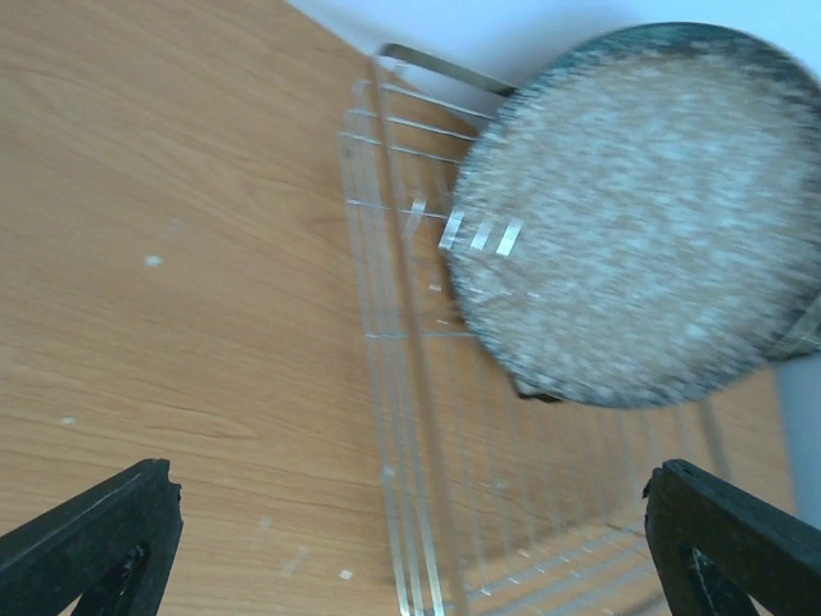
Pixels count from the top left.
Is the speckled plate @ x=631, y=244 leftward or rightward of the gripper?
Right!
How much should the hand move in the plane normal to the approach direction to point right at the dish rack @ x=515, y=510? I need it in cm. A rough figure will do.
The alignment correction needed for the dish rack @ x=515, y=510 in the gripper's frame is 9 centimeters to the right and 27 centimeters down.
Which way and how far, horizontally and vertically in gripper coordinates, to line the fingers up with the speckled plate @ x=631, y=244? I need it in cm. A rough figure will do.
To center the speckled plate @ x=631, y=244 on the tool axis, the gripper moves 16 centimeters to the right and 4 centimeters down.
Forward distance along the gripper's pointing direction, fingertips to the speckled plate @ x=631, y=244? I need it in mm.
It's 286 millimeters.
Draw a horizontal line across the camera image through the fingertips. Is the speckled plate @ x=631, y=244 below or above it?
In the camera image, the speckled plate @ x=631, y=244 is above the fingertips.
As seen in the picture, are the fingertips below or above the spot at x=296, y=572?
In the picture, the fingertips are above the spot at x=296, y=572.
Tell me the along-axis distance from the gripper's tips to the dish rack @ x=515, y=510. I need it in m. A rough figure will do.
Around 0.25 meters to go.
